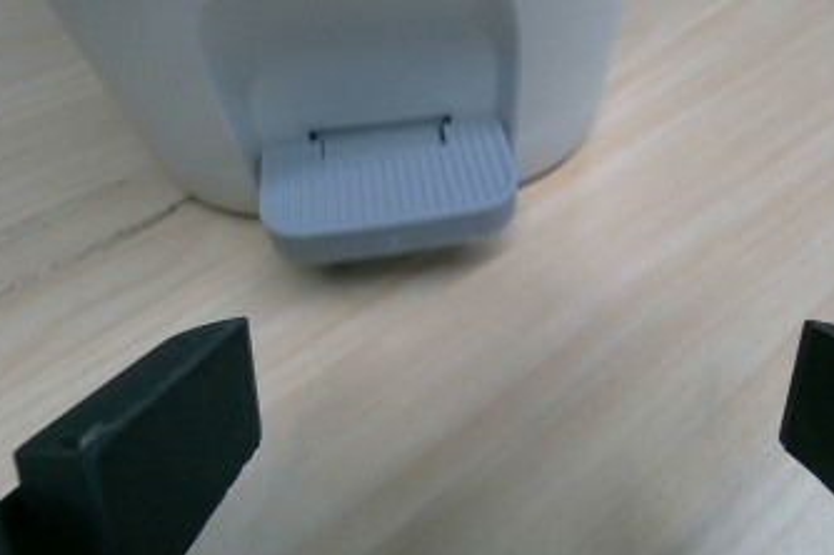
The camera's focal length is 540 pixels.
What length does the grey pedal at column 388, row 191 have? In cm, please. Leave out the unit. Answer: 7
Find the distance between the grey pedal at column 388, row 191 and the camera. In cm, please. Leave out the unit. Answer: 14
